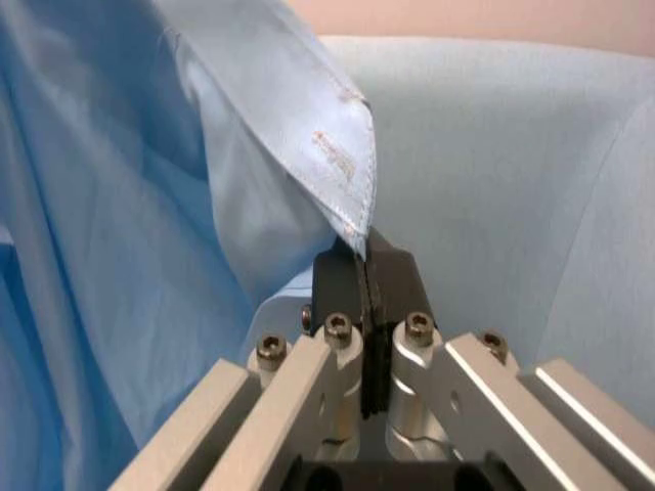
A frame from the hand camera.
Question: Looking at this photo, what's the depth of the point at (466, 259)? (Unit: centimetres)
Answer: 51.4

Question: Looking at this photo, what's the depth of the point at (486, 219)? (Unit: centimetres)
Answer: 48.1

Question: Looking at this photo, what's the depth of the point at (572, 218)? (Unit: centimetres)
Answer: 42.0

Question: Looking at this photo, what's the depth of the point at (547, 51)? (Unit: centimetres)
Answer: 44.1

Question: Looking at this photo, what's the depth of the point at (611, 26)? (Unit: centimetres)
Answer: 44.1

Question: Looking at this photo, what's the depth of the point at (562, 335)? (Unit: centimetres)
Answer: 44.0

